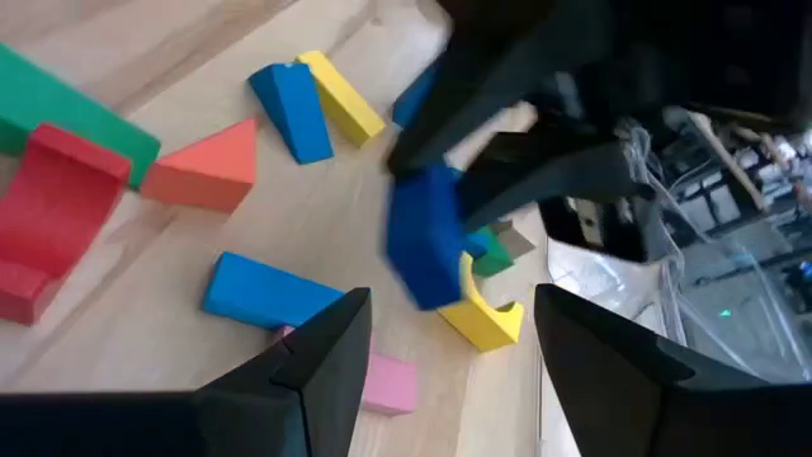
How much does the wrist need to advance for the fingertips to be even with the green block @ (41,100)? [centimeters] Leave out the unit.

7.2

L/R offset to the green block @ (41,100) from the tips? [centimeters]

left: 15.6

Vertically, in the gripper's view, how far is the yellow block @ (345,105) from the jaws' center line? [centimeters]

up: 3.6

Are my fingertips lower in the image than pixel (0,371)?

no

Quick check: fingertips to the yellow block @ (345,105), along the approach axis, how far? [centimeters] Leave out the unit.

19.7

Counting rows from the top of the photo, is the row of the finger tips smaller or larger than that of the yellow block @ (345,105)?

larger

